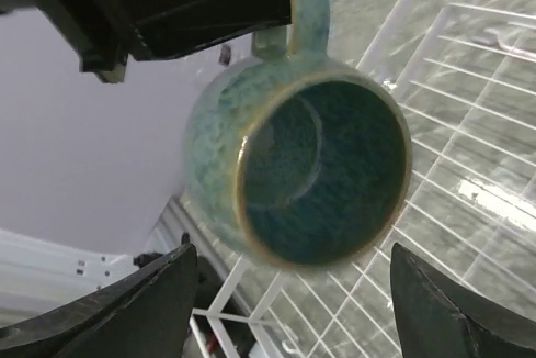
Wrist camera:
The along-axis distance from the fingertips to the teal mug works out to 95 millimetres.
